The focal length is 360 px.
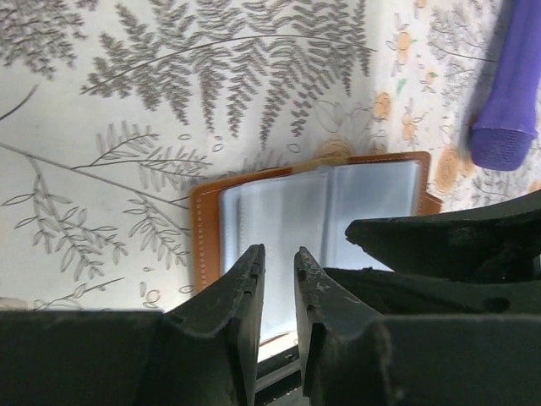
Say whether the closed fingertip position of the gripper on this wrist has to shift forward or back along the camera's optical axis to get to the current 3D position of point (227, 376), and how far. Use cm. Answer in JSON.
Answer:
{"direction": "back", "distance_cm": 8.7}

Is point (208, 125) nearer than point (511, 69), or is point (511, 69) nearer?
point (208, 125)

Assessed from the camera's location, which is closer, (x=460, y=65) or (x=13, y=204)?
(x=13, y=204)

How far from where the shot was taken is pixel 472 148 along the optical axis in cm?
31.0

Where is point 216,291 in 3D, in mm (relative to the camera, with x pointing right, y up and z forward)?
(-14, -23, 94)

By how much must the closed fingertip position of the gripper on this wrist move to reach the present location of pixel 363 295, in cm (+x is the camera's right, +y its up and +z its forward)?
(3.8, -2.1, 1.2)

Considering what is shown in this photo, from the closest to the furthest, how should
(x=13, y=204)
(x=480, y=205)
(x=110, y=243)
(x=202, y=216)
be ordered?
(x=13, y=204)
(x=110, y=243)
(x=202, y=216)
(x=480, y=205)

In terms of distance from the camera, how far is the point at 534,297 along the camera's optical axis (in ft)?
0.38

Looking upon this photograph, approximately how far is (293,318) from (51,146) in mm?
159

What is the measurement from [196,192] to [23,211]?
0.06 metres

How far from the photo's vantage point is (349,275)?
0.16 metres

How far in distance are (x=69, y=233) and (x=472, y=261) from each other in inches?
7.13

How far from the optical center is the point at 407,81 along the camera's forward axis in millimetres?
242

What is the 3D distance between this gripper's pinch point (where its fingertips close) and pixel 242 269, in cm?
3.9

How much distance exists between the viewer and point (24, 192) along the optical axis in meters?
0.12

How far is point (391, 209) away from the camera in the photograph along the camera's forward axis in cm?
24.1

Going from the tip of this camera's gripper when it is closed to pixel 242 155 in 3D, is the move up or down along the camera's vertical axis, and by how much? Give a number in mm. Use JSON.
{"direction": "up", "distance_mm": 43}

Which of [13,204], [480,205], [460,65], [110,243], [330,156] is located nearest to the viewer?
[13,204]

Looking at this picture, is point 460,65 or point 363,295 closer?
point 363,295

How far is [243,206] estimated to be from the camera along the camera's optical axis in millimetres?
178

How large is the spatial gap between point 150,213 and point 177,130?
0.119ft

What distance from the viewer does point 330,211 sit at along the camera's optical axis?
212mm

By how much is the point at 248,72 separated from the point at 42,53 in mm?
80

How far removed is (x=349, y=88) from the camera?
21.0cm

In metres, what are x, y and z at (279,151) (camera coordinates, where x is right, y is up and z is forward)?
(0.005, 0.026, 0.189)

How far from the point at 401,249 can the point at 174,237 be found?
118 millimetres

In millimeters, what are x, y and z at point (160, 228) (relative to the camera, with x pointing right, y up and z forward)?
(-47, -11, 158)
